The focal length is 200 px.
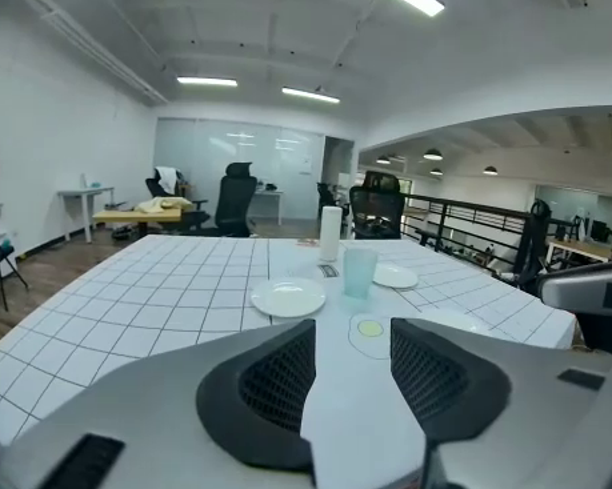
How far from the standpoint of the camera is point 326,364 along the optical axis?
0.28 metres

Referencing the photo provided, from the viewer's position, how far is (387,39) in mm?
2292

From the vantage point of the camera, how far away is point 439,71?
7.039 ft

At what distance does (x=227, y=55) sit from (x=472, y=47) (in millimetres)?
4680

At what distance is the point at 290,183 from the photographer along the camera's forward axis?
520.7 cm

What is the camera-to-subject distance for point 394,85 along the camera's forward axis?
11.236 feet

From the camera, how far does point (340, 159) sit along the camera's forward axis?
5.74 metres

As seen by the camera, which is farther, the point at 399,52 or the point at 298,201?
the point at 298,201

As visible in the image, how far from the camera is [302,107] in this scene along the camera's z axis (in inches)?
181.87

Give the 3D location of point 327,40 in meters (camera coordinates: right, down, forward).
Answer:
(0.176, -3.834, 2.704)

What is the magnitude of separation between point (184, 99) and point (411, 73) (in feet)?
17.60

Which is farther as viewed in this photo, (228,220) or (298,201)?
(298,201)

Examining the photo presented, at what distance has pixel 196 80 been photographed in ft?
10.68

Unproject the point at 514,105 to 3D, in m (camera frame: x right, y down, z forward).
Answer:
(2.329, -1.594, 1.192)

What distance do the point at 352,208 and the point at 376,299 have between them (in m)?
1.19

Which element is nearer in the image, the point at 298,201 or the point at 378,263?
the point at 378,263

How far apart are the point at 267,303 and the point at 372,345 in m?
0.22

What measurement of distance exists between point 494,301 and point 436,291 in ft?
0.54

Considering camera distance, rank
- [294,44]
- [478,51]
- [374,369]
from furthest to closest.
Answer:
[294,44], [478,51], [374,369]

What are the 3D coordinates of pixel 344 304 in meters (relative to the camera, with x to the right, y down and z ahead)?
(0.080, 0.132, 0.427)

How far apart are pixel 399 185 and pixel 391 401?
168.5 cm

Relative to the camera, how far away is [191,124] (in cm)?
435.7

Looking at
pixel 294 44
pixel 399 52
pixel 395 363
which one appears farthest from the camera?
pixel 294 44
